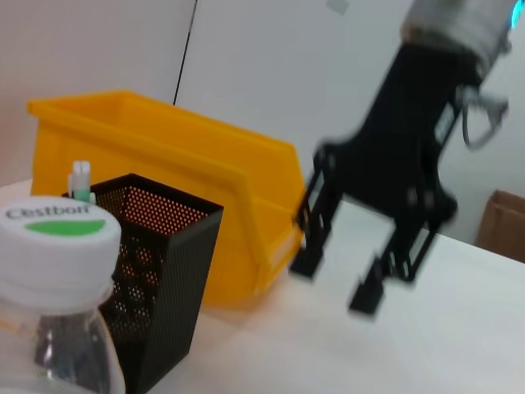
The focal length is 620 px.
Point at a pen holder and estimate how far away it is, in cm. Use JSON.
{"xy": [153, 236], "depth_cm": 34.1}
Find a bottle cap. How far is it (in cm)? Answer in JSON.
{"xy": [59, 242], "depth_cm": 15.1}
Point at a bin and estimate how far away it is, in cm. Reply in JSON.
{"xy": [229, 181], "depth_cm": 45.6}
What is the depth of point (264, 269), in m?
0.471
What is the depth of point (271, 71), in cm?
88.5
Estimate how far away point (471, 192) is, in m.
2.804
